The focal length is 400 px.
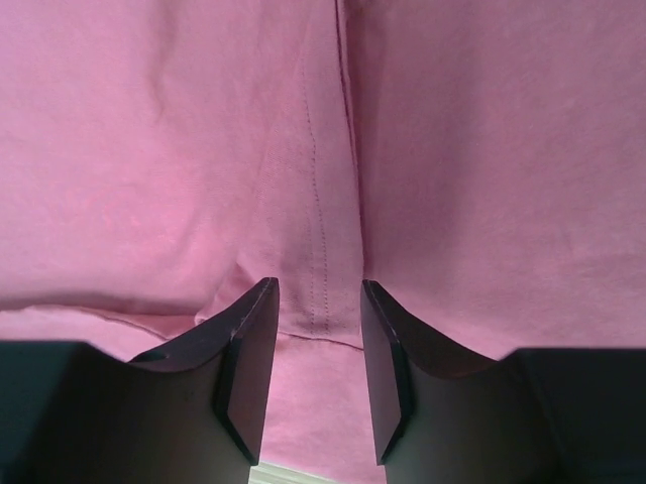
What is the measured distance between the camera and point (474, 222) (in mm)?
137

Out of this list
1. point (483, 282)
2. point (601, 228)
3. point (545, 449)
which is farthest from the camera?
point (483, 282)

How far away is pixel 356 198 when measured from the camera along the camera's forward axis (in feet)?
0.453

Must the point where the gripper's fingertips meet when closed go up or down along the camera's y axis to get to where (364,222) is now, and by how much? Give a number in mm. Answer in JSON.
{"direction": "up", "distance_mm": 25}

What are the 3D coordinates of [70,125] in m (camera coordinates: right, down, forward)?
(-0.123, -0.056, 0.189)

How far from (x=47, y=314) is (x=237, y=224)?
20.1 cm

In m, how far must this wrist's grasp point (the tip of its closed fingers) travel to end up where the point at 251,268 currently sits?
0.036

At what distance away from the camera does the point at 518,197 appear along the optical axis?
0.128m

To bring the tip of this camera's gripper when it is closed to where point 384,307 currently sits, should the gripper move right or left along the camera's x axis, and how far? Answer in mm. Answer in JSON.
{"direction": "right", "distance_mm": 20}

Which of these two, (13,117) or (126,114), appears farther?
(13,117)

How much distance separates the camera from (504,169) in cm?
12.6

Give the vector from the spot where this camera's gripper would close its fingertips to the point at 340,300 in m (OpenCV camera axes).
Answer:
(0.009, 0.006, 0.011)

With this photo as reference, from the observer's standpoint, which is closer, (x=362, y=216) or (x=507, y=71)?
(x=507, y=71)

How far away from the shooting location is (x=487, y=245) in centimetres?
14.0

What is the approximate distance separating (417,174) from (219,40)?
0.085 m

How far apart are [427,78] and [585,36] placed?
4.1 cm

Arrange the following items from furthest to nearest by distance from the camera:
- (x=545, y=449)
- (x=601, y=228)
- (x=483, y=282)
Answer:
(x=483, y=282) > (x=601, y=228) > (x=545, y=449)

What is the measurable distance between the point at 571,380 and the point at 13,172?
11.05 inches

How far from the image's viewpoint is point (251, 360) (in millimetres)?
95

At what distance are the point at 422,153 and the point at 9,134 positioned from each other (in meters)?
0.218

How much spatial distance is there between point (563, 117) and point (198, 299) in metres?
0.181

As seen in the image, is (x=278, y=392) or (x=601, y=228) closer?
(x=601, y=228)

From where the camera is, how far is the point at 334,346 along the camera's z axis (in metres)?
0.186

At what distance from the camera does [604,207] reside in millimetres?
119

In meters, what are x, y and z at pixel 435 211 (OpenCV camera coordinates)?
(0.039, -0.011, 0.140)

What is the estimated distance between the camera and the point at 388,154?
13.5cm

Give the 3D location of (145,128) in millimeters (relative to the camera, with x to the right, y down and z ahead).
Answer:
(-78, -49, 172)
